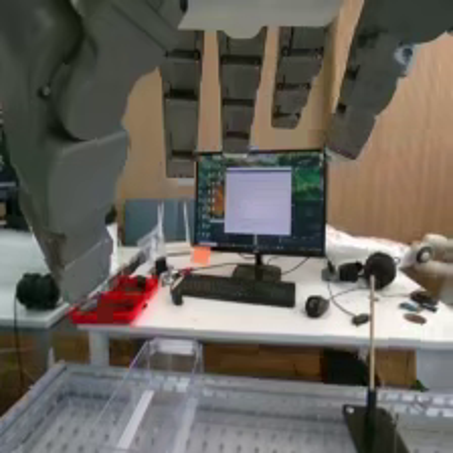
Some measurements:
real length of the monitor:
521 millimeters
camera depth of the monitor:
1133 millimeters
